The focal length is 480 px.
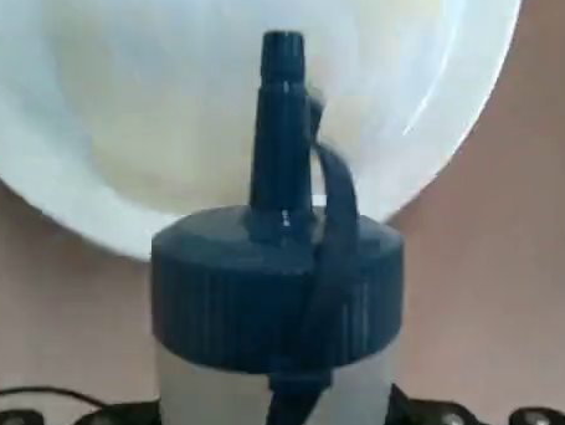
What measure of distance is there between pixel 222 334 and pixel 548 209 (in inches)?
8.92

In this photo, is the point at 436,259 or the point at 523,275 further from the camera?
the point at 523,275

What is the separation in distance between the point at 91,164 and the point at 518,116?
18.1cm

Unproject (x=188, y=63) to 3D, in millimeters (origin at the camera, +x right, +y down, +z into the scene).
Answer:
(-30, -47, 153)

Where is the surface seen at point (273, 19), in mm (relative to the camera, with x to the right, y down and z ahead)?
(-3, -63, 155)

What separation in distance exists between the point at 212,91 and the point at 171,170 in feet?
0.10

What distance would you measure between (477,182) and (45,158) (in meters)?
0.18

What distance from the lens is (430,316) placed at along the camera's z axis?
25.5 centimetres

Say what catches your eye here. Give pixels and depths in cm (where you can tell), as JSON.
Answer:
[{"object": "white IKEA plate", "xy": [222, 35], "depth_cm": 15.3}, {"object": "transparent sauce bottle", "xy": [277, 395]}, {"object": "blue nozzle", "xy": [281, 121], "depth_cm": 9.2}]

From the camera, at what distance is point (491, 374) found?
29.9cm

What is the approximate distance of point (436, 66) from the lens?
0.583 feet

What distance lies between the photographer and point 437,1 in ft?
0.54

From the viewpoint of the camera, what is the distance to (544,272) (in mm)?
272

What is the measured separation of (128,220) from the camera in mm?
161

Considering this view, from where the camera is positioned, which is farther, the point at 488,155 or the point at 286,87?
the point at 488,155

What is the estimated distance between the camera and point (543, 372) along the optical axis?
0.32 meters

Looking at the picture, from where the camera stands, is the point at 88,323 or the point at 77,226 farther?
the point at 88,323

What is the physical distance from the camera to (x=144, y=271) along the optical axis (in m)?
0.19
